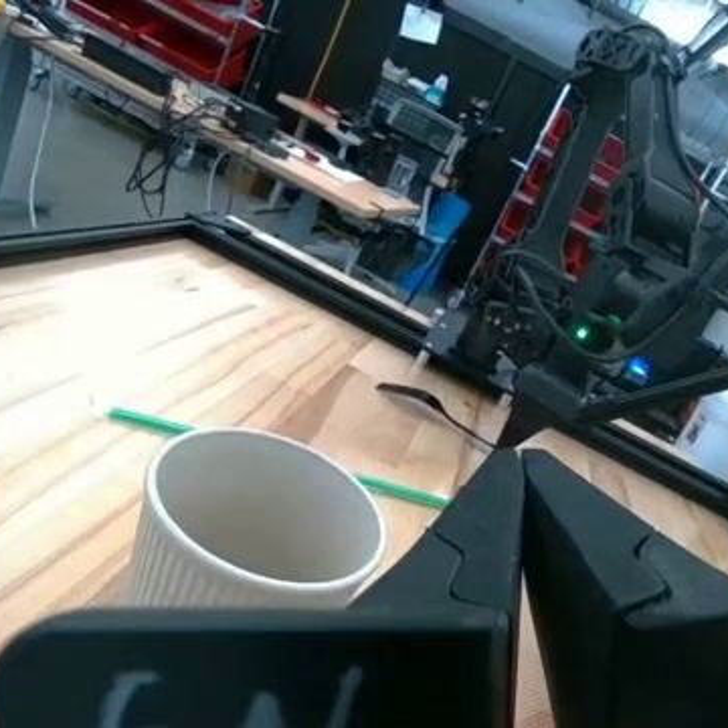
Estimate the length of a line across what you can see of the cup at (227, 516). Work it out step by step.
Real span ≈ 8.3 cm
Opposite edges: (139, 515), (380, 519)
Apparent span = √((380 - 139)² + (519 - 515)²) = 241 px
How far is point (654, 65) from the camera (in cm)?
61.2
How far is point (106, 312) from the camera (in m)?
0.52
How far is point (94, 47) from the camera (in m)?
2.00
